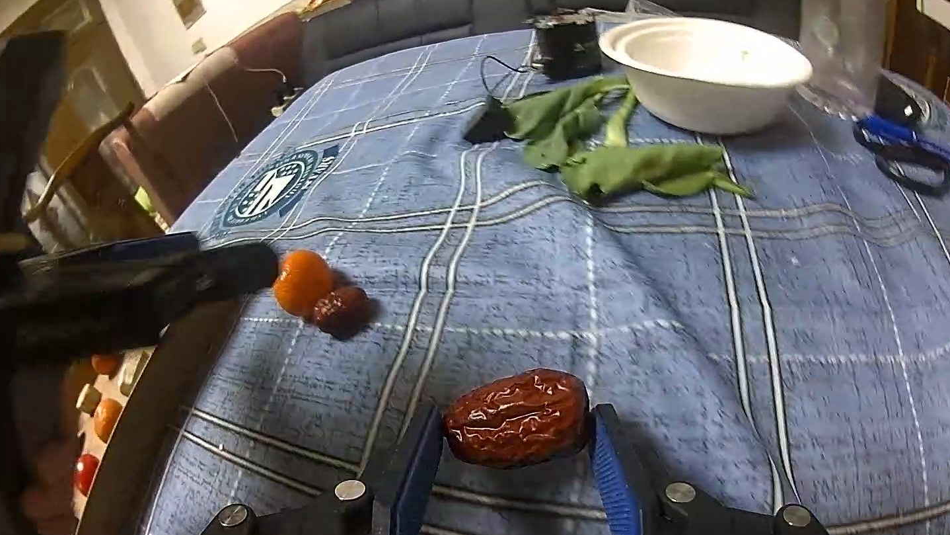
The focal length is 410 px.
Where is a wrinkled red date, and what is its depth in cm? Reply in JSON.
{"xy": [530, 417], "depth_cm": 10.9}
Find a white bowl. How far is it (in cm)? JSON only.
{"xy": [724, 83], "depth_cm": 16.6}
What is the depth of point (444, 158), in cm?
26.5
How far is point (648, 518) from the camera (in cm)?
7.0
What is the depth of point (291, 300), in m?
0.18
